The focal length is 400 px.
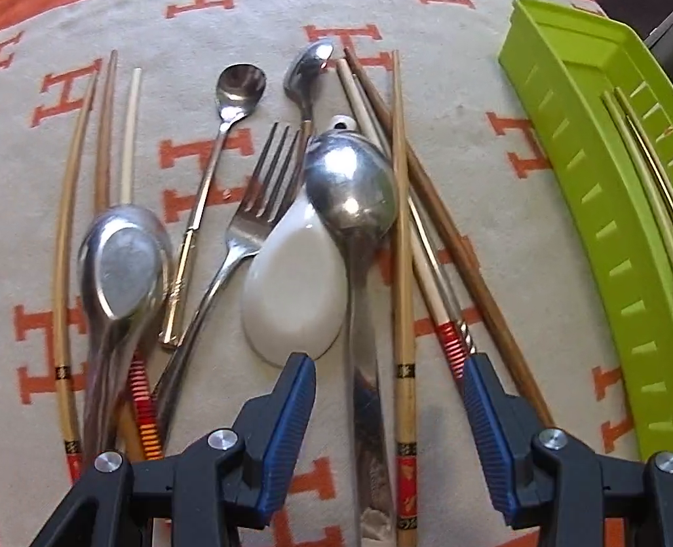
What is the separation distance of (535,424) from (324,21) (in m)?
0.24

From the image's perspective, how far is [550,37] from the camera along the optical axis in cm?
20.8

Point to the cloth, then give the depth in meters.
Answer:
[270, 6], 0.215 meters

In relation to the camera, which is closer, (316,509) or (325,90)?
(316,509)

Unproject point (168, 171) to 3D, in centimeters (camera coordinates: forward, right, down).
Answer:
(17.3, -7.9, -4.6)

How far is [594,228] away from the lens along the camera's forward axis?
0.17 meters

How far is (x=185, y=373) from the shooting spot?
0.15 meters

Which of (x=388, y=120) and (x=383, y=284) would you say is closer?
(x=383, y=284)

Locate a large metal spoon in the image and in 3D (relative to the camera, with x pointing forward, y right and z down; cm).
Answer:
(352,199), at (15.8, 0.6, -2.9)

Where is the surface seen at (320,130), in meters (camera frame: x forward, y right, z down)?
(0.188, -0.009, -0.069)

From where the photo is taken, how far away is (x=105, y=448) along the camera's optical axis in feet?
0.42

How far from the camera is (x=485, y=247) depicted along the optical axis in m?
0.18

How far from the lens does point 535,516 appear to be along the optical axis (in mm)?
59

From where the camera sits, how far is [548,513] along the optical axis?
0.06 metres

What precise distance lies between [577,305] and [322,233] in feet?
0.42

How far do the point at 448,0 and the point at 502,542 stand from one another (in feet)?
1.10

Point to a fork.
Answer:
[261, 215]

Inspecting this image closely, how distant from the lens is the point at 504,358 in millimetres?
160

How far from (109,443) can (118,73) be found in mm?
192

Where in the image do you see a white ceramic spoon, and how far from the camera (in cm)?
(293,294), 14.7 cm

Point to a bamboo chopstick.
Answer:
(402, 248)

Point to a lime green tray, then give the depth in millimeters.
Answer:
(539,58), 178 millimeters

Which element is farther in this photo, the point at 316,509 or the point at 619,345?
the point at 619,345
